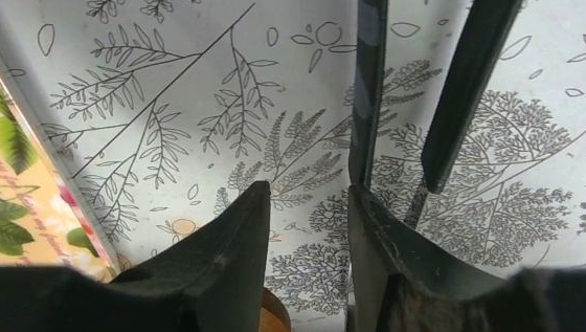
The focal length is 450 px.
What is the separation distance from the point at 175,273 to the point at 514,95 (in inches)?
5.25

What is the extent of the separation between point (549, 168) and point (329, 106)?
0.097 meters

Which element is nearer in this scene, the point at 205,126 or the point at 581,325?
the point at 581,325

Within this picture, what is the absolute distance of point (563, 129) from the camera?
0.547 ft

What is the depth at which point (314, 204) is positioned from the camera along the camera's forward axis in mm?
191

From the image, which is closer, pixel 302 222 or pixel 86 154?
pixel 86 154

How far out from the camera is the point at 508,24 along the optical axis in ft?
0.423

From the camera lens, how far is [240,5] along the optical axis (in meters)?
0.134

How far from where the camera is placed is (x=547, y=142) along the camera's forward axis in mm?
171

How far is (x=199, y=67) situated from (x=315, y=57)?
3.8 centimetres

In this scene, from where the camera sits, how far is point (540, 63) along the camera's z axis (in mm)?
148

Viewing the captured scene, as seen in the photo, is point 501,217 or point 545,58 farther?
point 501,217

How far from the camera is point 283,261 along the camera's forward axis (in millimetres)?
215

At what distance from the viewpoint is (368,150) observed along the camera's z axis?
0.165m

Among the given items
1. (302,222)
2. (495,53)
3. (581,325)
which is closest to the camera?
(581,325)

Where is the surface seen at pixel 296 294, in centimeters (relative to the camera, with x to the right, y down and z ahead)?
(0.2, 6.5, 23.3)

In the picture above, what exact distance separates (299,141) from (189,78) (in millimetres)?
46

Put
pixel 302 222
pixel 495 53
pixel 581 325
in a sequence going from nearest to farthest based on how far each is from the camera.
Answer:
pixel 581 325 < pixel 495 53 < pixel 302 222

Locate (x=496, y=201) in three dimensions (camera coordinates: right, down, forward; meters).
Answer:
(0.088, 0.015, 0.192)

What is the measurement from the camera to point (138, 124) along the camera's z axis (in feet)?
0.531

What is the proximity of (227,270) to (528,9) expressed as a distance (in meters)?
0.122

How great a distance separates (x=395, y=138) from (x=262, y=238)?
70mm

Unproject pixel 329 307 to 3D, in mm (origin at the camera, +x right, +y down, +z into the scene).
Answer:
(19, 74, 241)
